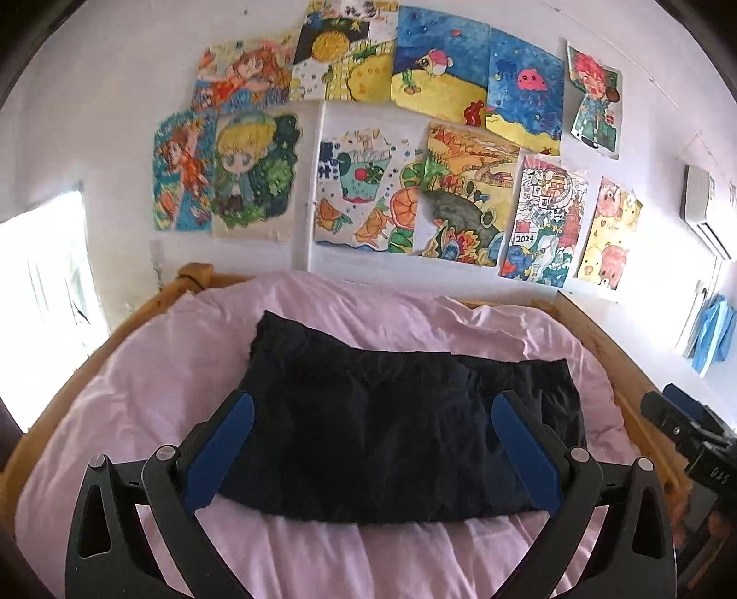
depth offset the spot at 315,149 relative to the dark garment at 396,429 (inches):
13
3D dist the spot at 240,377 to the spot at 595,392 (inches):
26
